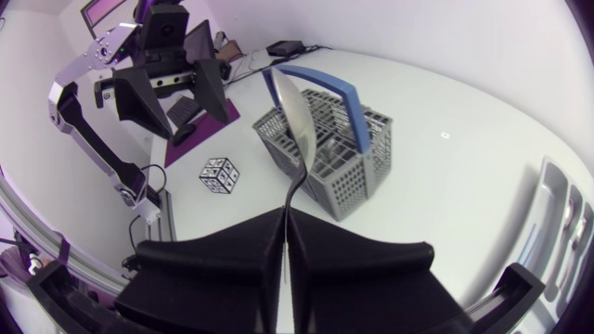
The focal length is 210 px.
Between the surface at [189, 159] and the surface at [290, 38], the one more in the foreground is the surface at [189, 159].
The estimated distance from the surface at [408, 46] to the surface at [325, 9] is 41.9 centimeters.
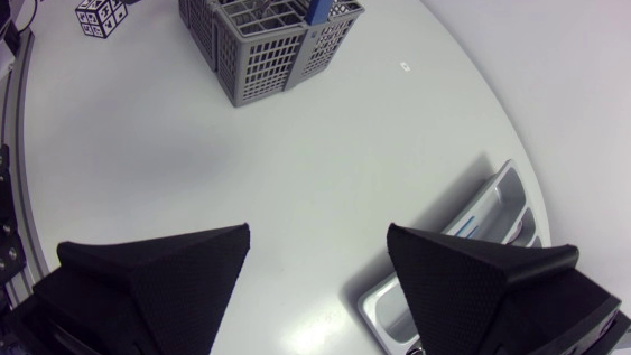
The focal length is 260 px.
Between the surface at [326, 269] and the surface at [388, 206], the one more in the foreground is the surface at [326, 269].
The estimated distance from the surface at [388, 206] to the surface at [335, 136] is 11.1 centimeters.
